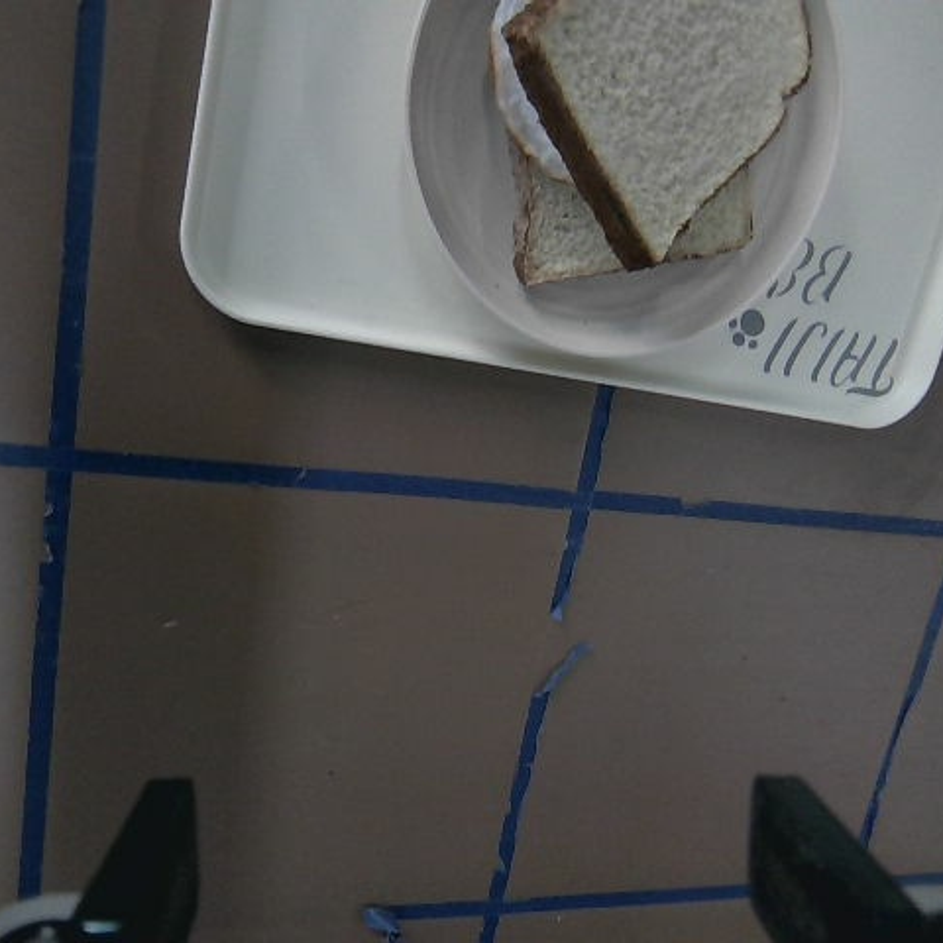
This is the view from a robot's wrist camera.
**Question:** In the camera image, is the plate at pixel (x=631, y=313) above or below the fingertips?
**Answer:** Above

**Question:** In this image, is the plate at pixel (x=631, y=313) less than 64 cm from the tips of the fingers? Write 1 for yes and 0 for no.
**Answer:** 1

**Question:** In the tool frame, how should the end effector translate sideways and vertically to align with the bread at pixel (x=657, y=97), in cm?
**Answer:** Right 8.8 cm / up 18.1 cm

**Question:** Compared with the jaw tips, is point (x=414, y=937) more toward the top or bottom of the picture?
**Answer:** Bottom

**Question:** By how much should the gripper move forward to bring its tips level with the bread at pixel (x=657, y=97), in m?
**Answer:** About 0.217 m

